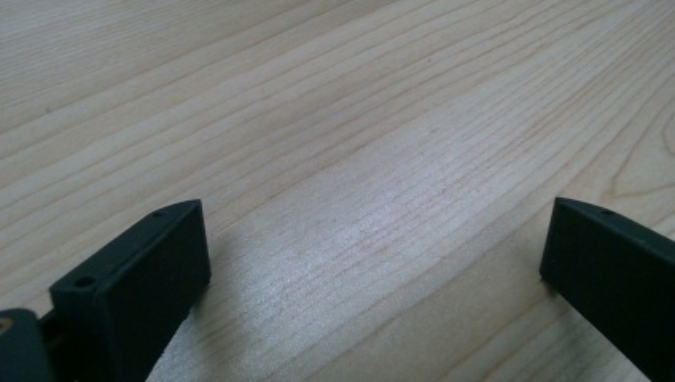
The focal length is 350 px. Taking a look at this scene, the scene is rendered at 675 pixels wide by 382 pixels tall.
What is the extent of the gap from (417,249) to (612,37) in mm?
132

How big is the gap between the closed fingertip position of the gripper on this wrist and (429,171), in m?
0.028

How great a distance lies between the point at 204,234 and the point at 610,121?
150 mm

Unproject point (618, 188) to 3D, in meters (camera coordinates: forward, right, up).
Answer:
(0.118, 0.098, 0.001)

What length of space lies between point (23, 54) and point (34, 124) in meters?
0.042

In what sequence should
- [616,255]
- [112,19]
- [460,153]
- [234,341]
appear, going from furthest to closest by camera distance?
[112,19]
[460,153]
[234,341]
[616,255]

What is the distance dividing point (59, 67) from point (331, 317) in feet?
0.501

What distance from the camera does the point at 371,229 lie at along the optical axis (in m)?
0.113

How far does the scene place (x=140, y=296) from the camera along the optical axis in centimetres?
6.3

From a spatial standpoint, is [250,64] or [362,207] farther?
[250,64]

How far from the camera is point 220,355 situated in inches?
3.81

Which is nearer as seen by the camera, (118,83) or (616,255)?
(616,255)

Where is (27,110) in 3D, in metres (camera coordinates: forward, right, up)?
(0.135, -0.121, 0.031)

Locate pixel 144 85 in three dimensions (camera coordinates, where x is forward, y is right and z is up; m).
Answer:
(0.140, -0.078, 0.043)

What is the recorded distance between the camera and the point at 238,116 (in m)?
0.133

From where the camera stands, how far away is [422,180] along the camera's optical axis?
0.397 feet

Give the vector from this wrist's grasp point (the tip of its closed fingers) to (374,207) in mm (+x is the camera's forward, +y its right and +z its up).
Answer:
(4, 2, 1)

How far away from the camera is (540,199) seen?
117mm

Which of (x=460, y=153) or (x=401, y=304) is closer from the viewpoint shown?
(x=401, y=304)

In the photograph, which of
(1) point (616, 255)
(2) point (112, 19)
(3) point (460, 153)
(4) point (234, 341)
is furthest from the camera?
(2) point (112, 19)

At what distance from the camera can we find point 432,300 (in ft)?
0.338

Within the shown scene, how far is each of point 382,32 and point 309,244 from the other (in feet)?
0.330

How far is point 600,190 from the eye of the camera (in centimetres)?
11.8

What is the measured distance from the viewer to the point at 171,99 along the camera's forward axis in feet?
0.449

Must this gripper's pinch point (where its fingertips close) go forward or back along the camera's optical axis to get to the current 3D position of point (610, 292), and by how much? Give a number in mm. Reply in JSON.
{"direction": "back", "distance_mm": 42}

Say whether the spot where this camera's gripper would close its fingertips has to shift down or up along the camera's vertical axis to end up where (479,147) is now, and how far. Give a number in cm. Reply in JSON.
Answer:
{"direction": "up", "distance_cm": 2.3}

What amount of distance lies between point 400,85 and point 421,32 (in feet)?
0.104
